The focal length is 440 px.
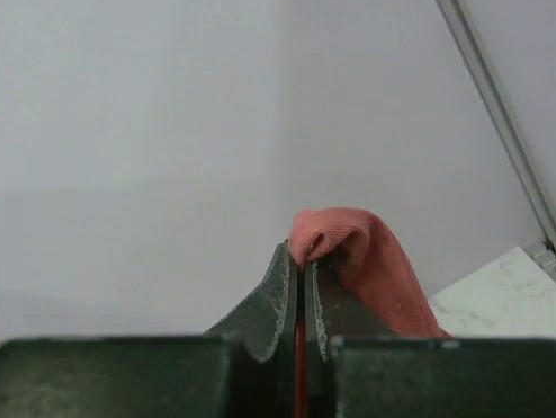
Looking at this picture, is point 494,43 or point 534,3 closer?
point 534,3

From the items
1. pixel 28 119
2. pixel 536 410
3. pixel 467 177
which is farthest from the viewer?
pixel 467 177

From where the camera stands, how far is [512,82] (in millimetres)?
585

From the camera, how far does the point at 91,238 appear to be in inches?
29.83

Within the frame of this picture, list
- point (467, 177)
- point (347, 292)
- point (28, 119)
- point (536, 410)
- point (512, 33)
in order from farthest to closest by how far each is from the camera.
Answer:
point (467, 177) → point (28, 119) → point (512, 33) → point (347, 292) → point (536, 410)

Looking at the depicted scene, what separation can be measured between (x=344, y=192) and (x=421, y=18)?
293mm

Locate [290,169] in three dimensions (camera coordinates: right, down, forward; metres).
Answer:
(0.022, -0.064, 0.716)

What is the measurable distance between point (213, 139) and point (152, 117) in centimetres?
9.4

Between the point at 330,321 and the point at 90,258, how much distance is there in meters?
0.77

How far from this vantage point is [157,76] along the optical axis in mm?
642

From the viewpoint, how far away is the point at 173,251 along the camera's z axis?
0.78 m

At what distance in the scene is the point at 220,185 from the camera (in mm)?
724

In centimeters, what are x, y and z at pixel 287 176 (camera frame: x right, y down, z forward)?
(1.7, -5.4, 72.2)

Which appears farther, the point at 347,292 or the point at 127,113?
the point at 127,113

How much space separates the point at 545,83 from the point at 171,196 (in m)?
0.56

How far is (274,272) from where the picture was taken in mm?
117

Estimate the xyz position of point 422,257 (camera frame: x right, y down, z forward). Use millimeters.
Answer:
(270, 90, 807)

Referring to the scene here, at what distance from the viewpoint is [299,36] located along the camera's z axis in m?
0.62

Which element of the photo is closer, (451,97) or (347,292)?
(347,292)

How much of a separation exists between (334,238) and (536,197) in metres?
0.75

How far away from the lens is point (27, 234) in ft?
2.46

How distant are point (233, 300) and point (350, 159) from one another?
1.120 feet

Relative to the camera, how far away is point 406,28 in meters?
0.62
